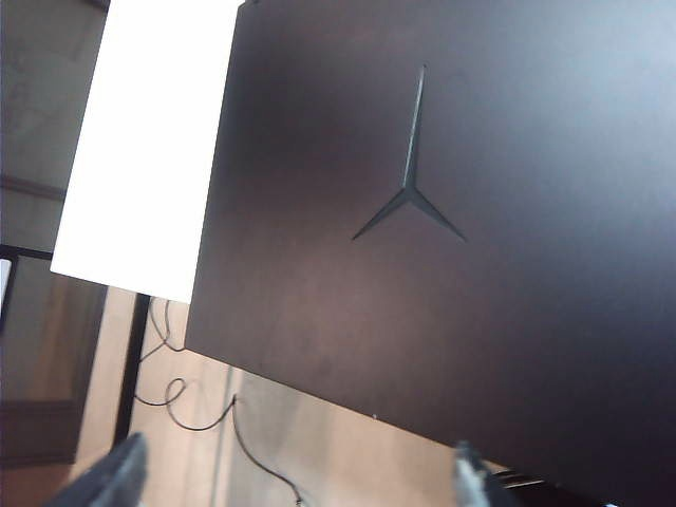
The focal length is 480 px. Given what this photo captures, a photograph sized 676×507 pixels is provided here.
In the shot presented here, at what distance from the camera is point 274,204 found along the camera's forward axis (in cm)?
27.9

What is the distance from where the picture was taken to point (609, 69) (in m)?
0.156

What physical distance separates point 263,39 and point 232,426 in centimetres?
117.2

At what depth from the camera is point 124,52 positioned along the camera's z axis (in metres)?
0.615

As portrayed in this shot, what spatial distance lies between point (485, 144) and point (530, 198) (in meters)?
0.030

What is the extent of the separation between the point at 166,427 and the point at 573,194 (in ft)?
5.347

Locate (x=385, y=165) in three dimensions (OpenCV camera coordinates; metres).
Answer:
(0.019, -0.040, 0.220)

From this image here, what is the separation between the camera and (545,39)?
0.174 metres

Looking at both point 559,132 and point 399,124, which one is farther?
point 399,124

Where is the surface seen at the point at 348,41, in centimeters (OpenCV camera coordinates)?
(0.2, -11.0, 25.2)

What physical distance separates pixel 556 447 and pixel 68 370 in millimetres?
2606

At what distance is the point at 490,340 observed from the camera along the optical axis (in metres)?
0.170

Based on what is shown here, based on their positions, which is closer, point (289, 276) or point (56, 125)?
point (289, 276)

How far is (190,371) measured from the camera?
1496 mm

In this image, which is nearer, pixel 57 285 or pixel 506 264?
pixel 506 264

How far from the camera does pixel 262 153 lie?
29.6cm

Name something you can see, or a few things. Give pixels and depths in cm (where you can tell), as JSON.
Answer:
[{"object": "cable", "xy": [203, 429]}, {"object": "lid", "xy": [507, 211], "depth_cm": 17.3}]

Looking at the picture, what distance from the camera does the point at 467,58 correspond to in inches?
7.72
